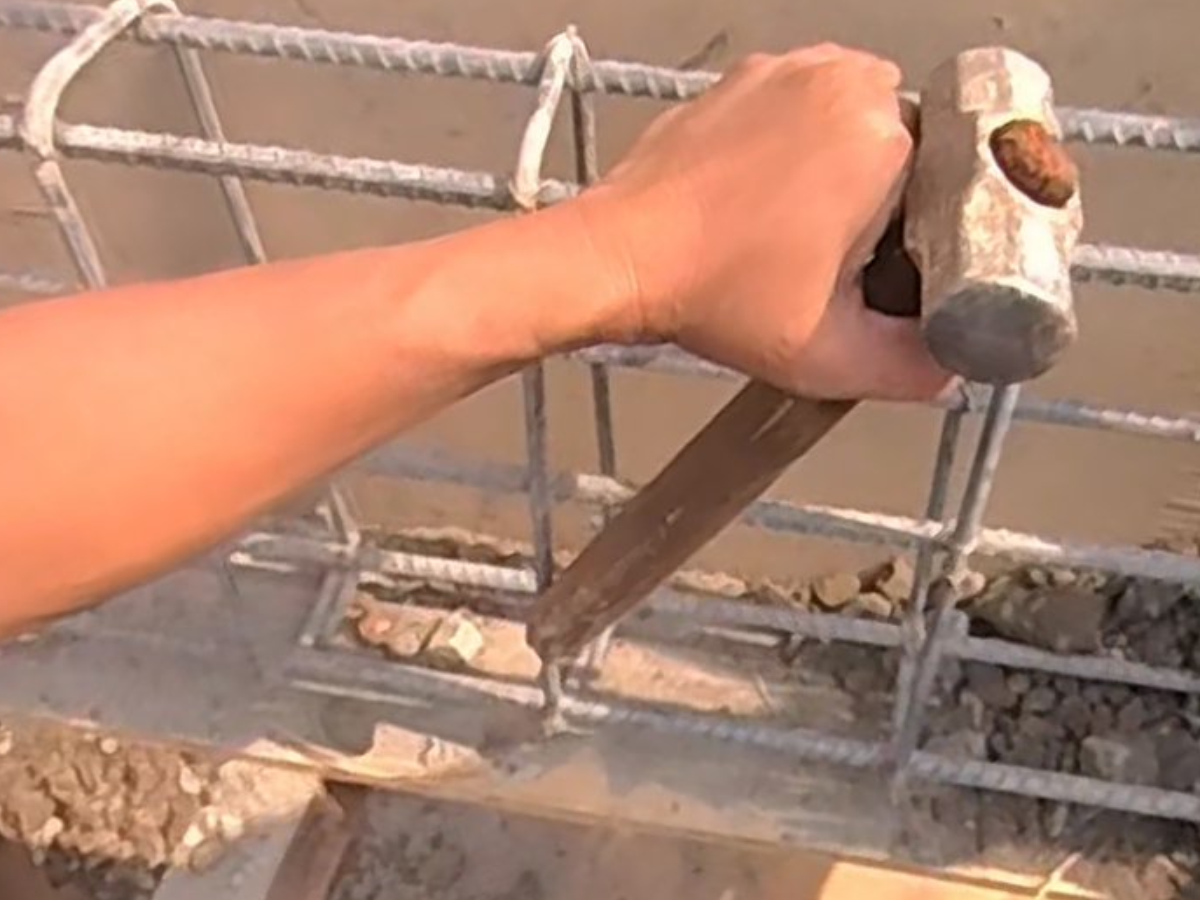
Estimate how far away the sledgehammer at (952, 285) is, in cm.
43.7
